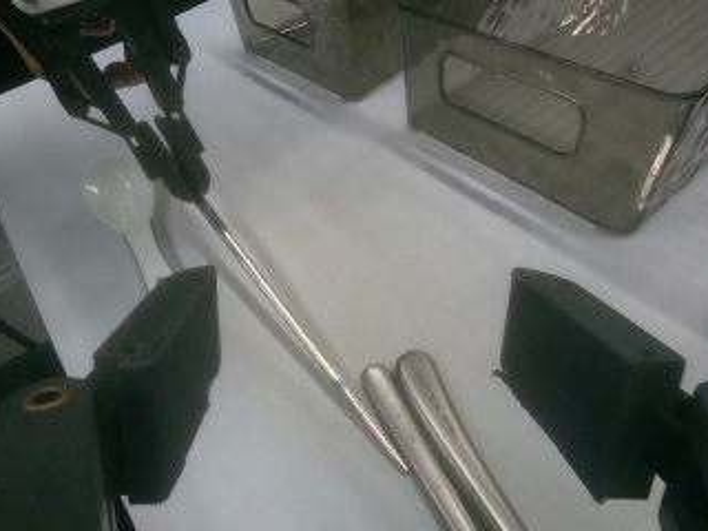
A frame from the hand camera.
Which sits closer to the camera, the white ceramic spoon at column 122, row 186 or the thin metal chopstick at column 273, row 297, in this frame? The thin metal chopstick, it seems.
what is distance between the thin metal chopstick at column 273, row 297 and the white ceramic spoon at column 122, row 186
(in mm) Straight line: 133 mm.
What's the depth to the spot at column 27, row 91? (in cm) The spot at column 27, row 91 sits about 41.5 cm away.
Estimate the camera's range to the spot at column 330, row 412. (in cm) It's 20.1 cm away.
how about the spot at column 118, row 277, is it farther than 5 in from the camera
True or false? True.
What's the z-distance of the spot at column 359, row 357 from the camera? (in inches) 8.5 in from the camera.
